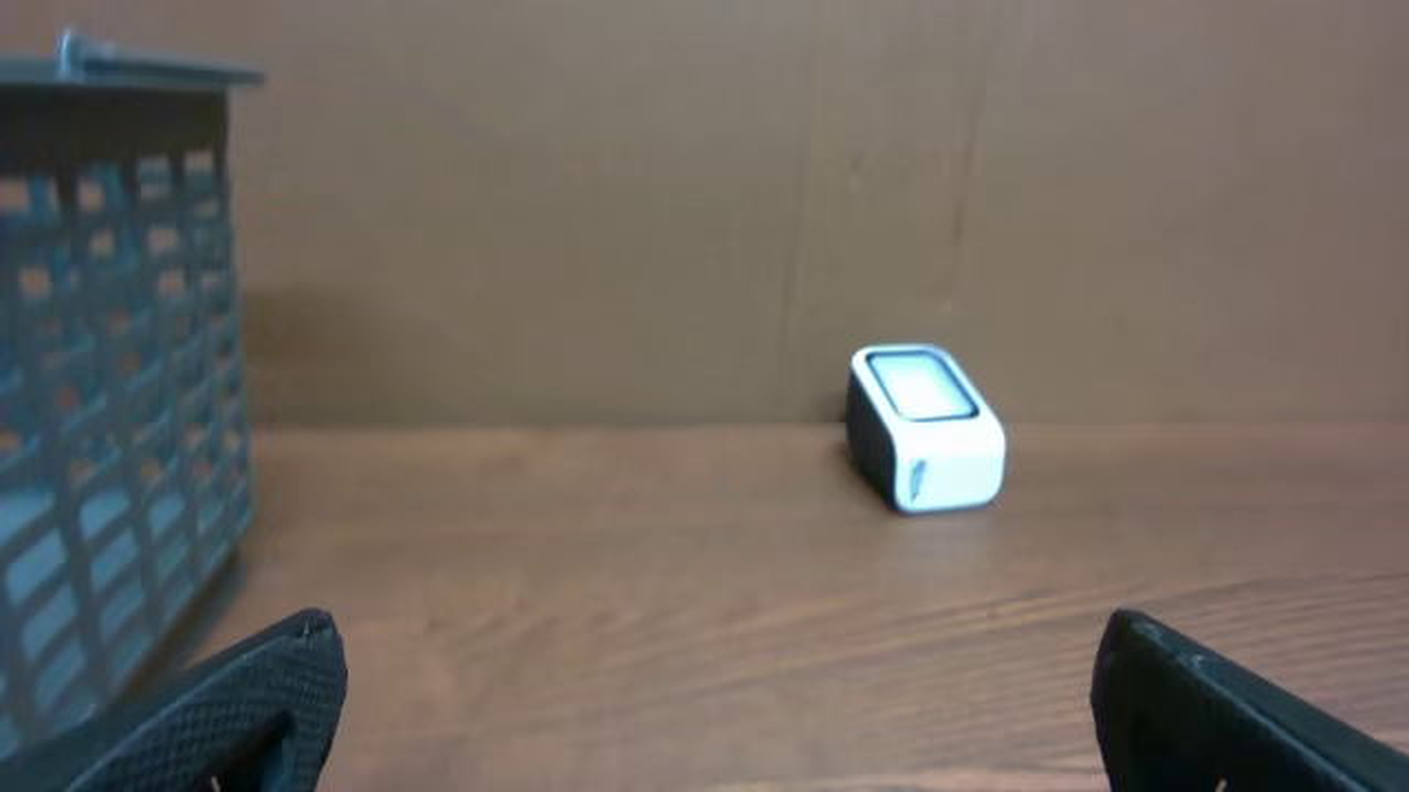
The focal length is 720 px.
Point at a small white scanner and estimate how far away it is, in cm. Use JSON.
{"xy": [927, 441], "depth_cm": 50.8}
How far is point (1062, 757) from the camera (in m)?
0.326
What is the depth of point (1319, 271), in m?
0.681
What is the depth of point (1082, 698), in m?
0.361
